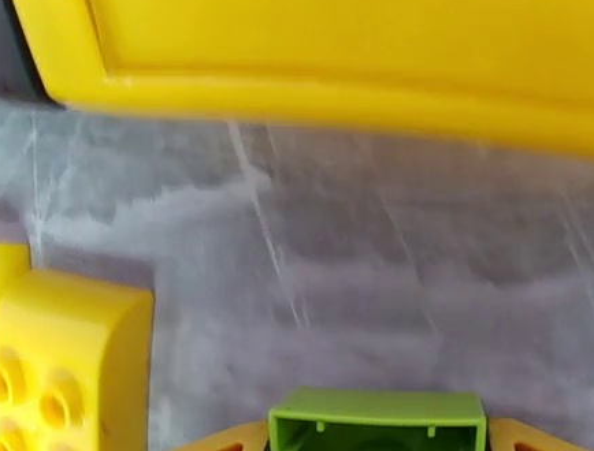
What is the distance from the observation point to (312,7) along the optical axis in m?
0.066

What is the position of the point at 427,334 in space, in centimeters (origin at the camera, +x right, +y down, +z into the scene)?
(2.3, 2.0, 10.0)

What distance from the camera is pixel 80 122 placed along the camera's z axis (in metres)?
0.126

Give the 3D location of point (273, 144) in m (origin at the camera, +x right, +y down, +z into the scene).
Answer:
(-0.005, -0.016, 0.111)

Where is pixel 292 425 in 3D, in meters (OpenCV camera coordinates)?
(-0.001, 0.032, 0.087)

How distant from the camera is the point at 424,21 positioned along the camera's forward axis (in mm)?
62

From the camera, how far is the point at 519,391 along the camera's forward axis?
0.094m

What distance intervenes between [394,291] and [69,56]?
0.068 meters

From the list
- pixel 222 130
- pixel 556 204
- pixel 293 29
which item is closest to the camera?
pixel 293 29

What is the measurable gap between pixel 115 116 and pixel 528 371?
99mm

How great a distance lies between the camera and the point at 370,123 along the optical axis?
74 millimetres

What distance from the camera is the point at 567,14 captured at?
5.6cm

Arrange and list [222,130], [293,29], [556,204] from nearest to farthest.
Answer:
[293,29] < [556,204] < [222,130]

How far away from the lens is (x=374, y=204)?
4.10 inches

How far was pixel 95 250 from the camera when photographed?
123mm

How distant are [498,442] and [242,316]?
53 mm

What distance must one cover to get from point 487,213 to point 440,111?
0.035 meters

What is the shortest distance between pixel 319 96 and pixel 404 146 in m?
0.034

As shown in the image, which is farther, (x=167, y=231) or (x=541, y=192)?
(x=167, y=231)

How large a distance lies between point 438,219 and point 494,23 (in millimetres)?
46

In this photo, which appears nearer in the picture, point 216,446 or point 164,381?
point 216,446

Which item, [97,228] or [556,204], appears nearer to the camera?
[556,204]

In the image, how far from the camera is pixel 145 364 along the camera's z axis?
11.4 cm
